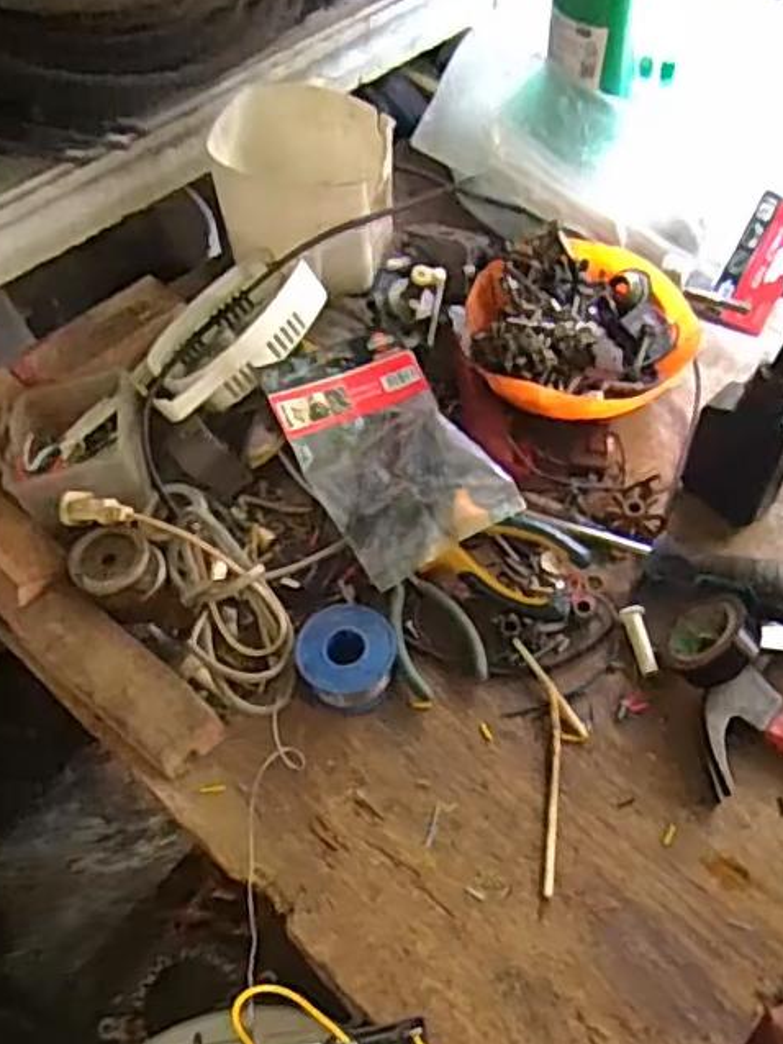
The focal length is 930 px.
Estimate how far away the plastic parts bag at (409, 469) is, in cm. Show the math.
Opposite edges: (296, 356), (436, 560)
Actual size ~ 15.4 cm
Size in pixels = sqrt((436 - 296)**2 + (560 - 356)**2) = 247 px
Distance from the camera = focal length * actual size / size in pixels = 930 * 15.4 / 247 = 58.0 cm
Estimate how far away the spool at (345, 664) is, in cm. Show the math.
Opposite edges: (348, 602), (348, 712)
Actual size ~ 6.2 cm
Size in pixels = 712 - 602 = 110 px
Distance from the camera = focal length * actual size / size in pixels = 930 * 6.2 / 110 = 52.4 cm
